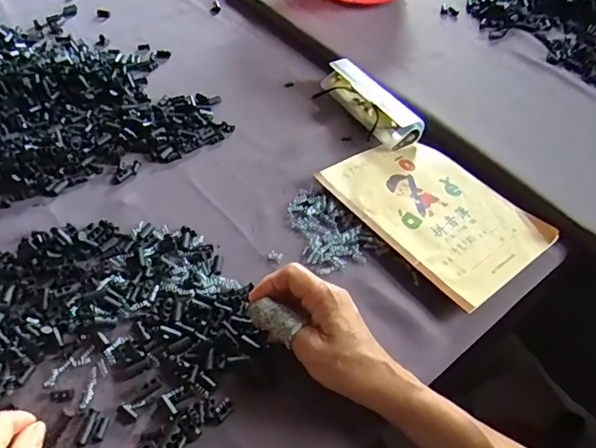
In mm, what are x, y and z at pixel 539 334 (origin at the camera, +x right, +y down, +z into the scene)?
(314, 144, 622)

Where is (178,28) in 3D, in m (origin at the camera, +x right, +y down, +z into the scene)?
(-0.181, -0.295, 0.722)

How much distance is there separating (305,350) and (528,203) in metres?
0.314

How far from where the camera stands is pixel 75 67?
582mm

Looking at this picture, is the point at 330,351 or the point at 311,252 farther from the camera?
the point at 311,252

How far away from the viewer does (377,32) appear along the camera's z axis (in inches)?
27.33

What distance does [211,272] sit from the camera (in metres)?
0.434

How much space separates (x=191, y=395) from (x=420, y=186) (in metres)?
0.314

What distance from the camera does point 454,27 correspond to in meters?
0.755

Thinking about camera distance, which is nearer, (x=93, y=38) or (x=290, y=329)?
(x=290, y=329)

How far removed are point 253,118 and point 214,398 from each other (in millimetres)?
351

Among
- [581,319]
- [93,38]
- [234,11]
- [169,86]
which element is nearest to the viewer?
[581,319]

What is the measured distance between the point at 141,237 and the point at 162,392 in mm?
154

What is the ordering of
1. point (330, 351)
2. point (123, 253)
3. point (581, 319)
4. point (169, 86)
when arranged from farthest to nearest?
point (169, 86)
point (581, 319)
point (123, 253)
point (330, 351)

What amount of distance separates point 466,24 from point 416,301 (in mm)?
528

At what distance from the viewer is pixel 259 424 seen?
356 mm

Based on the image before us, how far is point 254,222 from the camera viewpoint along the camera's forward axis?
0.482 metres

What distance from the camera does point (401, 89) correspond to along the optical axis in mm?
660

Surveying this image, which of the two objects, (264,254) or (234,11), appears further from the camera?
(234,11)

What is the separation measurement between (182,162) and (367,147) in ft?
0.694

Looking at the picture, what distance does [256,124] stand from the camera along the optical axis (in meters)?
0.586

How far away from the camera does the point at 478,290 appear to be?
42.8 centimetres

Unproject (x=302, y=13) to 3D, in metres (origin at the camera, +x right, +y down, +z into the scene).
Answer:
(0.007, -0.330, 0.749)
